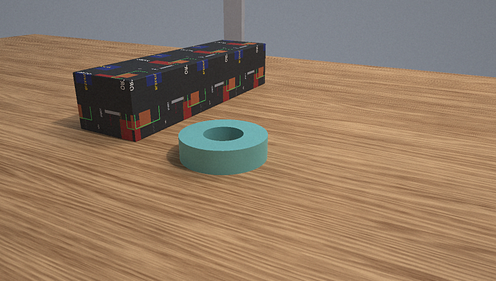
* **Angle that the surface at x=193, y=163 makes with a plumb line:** 0 deg
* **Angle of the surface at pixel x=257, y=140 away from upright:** 89 deg
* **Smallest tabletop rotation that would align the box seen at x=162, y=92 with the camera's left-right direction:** 61 deg
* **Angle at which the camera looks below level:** 21 deg
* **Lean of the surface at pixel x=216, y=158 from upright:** 0 deg
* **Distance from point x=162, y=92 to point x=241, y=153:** 12.1 centimeters
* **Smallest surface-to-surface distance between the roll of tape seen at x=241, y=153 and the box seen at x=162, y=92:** 4.6 centimeters
